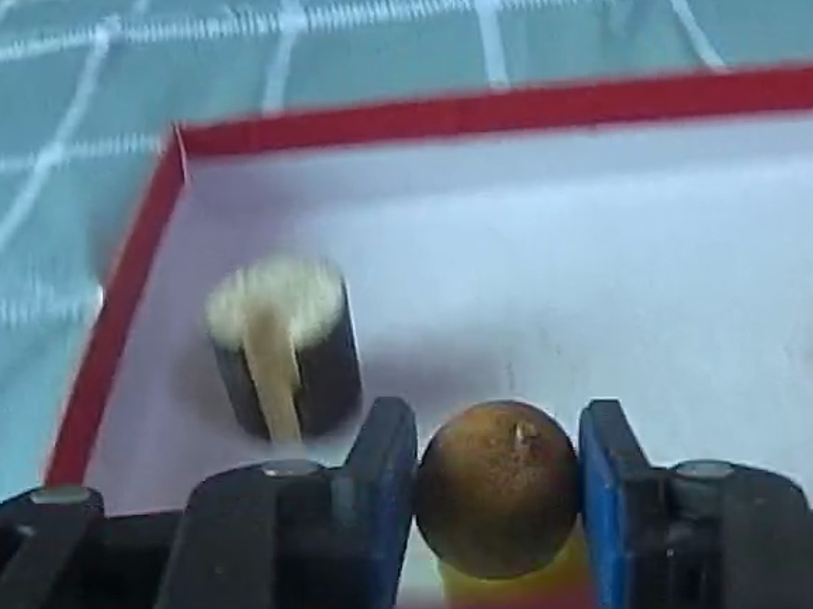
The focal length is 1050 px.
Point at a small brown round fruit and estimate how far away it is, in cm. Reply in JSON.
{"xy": [497, 485], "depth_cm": 12.7}
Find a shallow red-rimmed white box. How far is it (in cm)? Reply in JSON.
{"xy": [660, 245], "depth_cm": 30.8}
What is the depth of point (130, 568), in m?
0.089
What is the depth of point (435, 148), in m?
0.332
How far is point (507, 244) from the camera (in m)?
0.312
